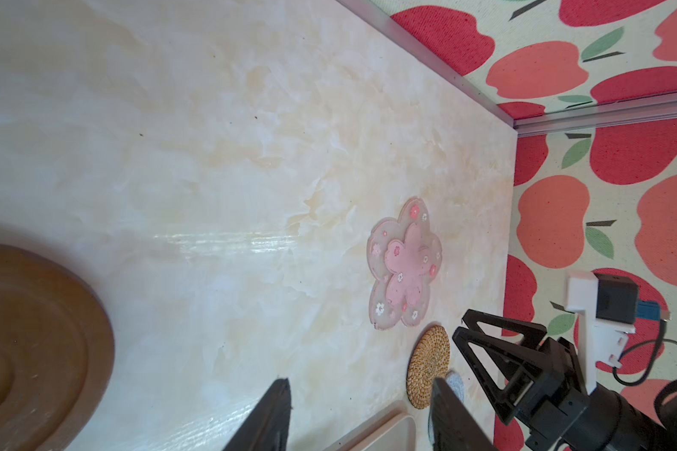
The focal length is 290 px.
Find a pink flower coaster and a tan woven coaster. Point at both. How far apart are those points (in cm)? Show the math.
Pink flower coaster: pixel (404, 255), depth ≈ 35.0 cm
Tan woven coaster: pixel (433, 351), depth ≈ 41.2 cm
Offset in the image plane ≈ 14.4 cm
Depth offset = 41.2 - 35.0 = 6.2 cm
Total distance = sqrt(offset in the image plane^2 + depth offset^2) = sqrt(14.4^2 + 6.2^2) = 15.7 cm
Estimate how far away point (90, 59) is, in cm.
14.6
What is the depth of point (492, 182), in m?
0.54
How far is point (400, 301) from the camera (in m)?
0.35
